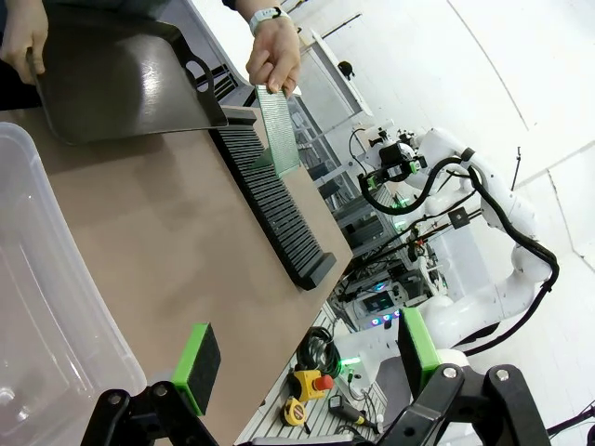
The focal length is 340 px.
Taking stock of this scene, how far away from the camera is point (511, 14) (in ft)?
9.592

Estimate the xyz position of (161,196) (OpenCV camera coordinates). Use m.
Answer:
(-0.236, -0.054, 0.551)

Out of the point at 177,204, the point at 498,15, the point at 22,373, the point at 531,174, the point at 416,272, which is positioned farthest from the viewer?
the point at 531,174

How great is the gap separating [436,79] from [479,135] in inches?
34.20

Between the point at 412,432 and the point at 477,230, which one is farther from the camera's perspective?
the point at 477,230

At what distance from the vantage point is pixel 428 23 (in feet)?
11.077

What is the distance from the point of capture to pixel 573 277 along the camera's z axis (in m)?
3.336

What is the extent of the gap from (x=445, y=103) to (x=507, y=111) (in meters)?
0.810

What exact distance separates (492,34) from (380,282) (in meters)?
3.284

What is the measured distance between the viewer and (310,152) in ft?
12.913

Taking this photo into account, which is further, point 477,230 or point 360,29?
point 477,230

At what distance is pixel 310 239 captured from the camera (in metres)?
0.897

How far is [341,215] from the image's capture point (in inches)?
113.07

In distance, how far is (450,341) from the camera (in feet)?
2.666

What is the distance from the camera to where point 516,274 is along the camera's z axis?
2.470 feet

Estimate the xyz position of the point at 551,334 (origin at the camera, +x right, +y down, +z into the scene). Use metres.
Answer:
(2.977, 1.255, 2.997)

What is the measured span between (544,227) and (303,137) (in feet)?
11.319
